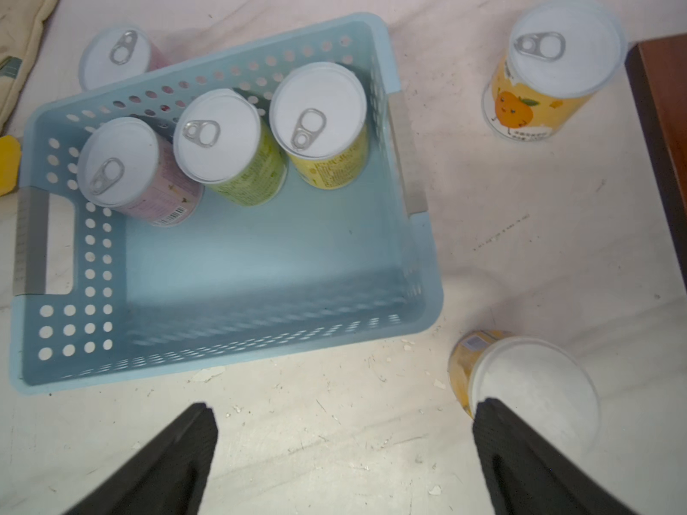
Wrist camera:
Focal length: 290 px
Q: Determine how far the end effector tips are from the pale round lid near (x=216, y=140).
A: 9 inches
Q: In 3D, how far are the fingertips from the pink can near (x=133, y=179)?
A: 10 inches
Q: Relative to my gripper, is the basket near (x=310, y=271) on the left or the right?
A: Left
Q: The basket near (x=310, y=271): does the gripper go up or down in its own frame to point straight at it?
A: Down
